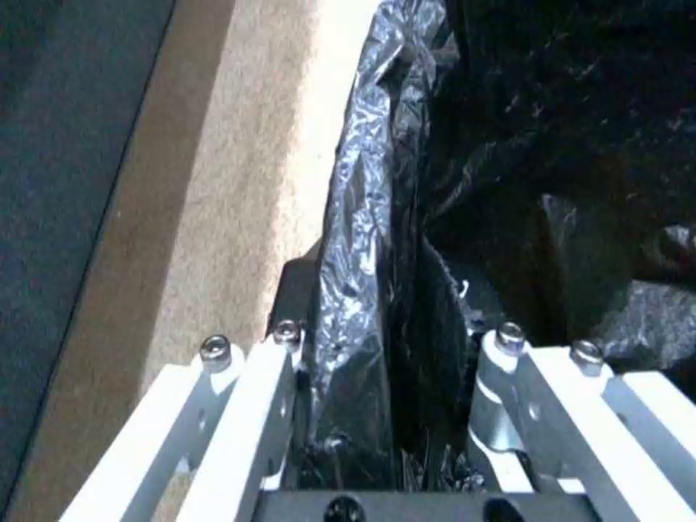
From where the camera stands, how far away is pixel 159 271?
0.454 metres

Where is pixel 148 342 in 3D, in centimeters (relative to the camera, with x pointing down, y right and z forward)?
(7.8, -24.3, 43.4)

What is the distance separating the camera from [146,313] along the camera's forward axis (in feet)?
1.441

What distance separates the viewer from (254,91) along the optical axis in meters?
0.516

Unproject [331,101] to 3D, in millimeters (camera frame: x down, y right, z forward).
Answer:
(-158, -20, 476)

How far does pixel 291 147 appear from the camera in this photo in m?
0.470

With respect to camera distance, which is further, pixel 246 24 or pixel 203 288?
pixel 246 24

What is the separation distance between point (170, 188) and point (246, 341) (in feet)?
0.698

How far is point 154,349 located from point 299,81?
0.327 m

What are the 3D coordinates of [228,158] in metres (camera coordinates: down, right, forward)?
(-0.104, -0.162, 0.489)

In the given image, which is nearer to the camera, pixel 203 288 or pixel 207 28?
pixel 203 288

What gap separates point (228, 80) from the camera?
0.534 meters

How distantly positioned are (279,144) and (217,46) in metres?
0.198

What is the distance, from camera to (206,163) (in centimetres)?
49.5

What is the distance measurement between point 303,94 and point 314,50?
6.2 cm

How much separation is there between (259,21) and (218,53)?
0.075 metres

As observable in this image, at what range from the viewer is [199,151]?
50.5 centimetres

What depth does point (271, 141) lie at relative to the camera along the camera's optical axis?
1.576 ft

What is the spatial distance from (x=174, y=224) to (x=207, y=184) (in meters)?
0.059

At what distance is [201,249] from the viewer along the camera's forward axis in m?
0.455
